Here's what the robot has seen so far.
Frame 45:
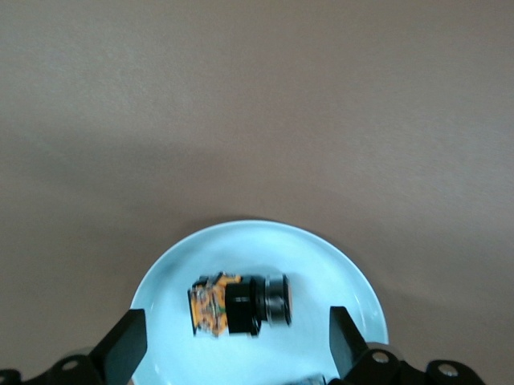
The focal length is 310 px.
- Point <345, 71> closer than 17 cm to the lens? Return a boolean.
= false
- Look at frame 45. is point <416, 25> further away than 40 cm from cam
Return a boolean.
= false
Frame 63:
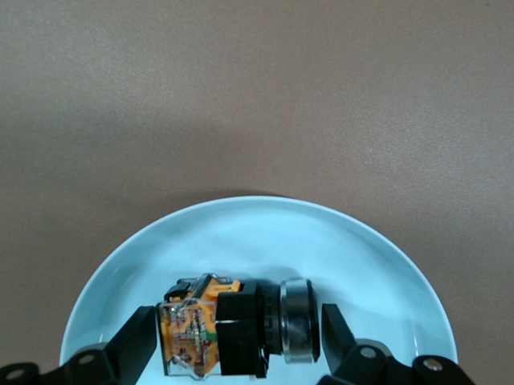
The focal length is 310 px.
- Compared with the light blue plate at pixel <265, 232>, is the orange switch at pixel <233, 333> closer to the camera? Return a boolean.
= true
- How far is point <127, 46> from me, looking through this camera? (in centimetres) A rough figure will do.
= 14
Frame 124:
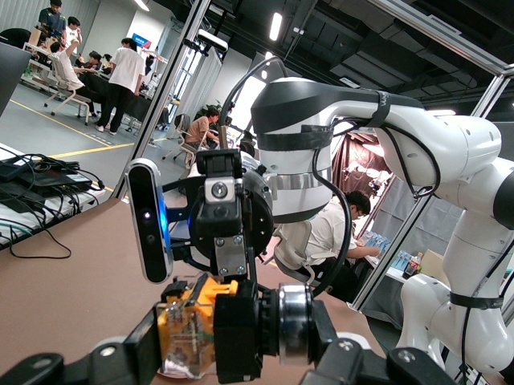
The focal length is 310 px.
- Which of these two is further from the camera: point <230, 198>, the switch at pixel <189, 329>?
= point <230, 198>
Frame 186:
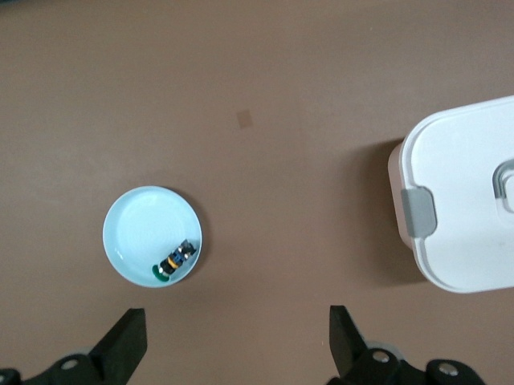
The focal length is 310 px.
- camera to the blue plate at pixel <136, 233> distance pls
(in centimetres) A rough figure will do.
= 58
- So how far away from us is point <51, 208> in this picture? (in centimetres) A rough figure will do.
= 59
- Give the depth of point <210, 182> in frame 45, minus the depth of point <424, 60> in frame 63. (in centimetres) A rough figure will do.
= 9
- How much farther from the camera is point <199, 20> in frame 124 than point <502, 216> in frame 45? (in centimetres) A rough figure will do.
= 96
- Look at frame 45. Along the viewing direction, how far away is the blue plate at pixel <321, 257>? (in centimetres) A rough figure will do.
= 22
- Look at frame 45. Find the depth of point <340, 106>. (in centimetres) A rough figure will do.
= 22
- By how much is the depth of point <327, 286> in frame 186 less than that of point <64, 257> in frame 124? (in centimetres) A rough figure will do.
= 26
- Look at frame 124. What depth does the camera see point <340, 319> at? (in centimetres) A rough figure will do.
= 142
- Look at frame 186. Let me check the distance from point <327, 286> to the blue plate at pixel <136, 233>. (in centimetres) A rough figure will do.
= 36
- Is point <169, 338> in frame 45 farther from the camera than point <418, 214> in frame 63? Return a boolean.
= true
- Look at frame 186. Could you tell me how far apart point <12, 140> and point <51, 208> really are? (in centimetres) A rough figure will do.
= 15
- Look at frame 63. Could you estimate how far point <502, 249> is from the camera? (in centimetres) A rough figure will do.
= 15
